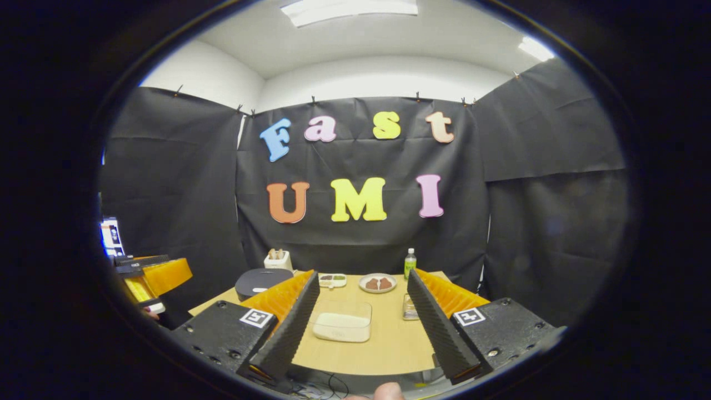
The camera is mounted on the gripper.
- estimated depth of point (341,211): 114.3 cm.
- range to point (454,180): 107.7 cm.
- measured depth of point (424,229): 109.0 cm.
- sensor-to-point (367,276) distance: 93.8 cm.
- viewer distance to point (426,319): 8.7 cm.
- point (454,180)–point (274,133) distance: 132.4 cm.
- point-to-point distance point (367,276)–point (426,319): 93.5 cm.
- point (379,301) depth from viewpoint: 69.2 cm.
